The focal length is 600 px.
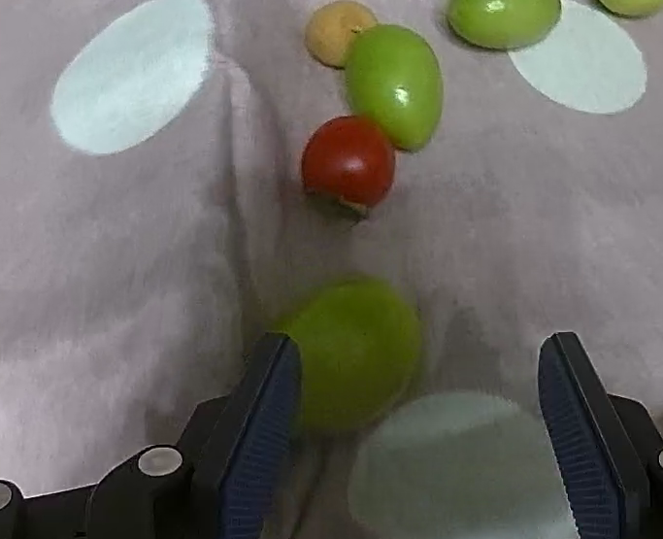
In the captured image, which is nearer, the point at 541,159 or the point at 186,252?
the point at 186,252

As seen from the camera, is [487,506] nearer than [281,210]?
Yes

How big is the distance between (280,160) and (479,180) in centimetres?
7.0

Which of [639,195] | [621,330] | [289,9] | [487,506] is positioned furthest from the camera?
[289,9]

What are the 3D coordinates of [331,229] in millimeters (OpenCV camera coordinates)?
(0, -13, 192)

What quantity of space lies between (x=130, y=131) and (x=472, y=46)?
5.62 inches

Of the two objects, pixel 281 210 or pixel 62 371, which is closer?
pixel 62 371

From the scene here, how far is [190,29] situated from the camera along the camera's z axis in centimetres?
19.1

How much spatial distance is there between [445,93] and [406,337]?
11.4 cm

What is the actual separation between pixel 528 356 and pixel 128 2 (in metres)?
0.198

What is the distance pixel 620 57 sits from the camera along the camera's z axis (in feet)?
0.767

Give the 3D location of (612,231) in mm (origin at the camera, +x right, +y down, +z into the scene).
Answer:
(98, -12, 194)

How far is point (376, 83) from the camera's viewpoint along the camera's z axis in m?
0.189

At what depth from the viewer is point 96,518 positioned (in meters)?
0.073

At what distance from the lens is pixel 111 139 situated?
18.4 centimetres

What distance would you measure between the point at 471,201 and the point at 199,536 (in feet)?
0.500

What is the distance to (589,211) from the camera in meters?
0.198

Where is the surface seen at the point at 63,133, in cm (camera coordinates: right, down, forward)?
(-9.5, -4.4, 19.1)

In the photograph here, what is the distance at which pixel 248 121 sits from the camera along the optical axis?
0.591 ft

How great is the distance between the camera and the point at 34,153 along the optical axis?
0.626ft

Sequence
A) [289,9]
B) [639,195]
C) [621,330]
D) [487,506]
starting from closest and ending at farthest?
[487,506] < [621,330] < [639,195] < [289,9]

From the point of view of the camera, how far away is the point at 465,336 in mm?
177

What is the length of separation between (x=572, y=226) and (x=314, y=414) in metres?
0.113
